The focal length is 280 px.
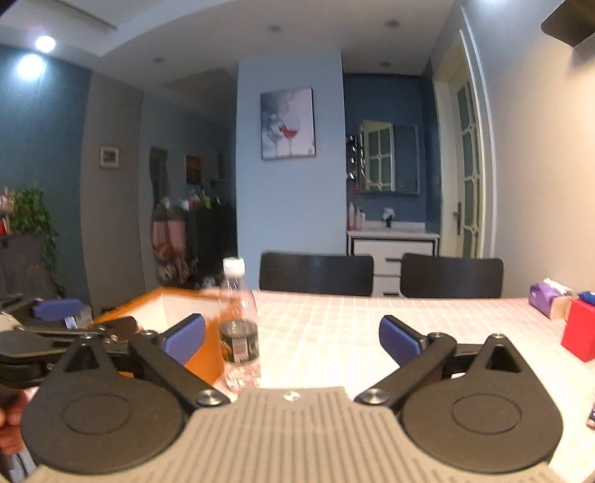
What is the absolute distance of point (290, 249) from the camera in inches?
89.53

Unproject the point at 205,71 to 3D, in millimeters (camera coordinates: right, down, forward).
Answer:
(-858, -1738, 2208)

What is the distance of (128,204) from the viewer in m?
2.360

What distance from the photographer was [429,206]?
2.398 metres

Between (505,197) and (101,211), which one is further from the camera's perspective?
(101,211)

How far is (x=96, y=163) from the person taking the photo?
188.5cm

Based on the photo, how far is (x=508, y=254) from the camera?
104.5 cm

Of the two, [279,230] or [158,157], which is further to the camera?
[158,157]

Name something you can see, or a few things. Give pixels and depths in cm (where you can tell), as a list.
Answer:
- pink checked tablecloth [353, 327]: 69.4 cm
- purple tissue pack [549, 299]
- red box [580, 329]
- orange-rimmed box [179, 295]: 61.6 cm
- clear water bottle [238, 331]

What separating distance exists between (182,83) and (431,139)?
266.0 centimetres

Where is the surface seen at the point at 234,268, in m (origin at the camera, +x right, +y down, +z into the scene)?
(-0.087, 0.027, 0.399)

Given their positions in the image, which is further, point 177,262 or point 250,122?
point 177,262

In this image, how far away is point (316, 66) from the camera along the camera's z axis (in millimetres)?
1945

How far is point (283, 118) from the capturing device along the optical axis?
2.061 meters

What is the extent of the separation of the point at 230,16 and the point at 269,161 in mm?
1215

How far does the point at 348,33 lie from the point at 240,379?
228.1cm

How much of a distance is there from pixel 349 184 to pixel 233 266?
243.1 cm

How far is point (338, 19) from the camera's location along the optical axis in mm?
1441
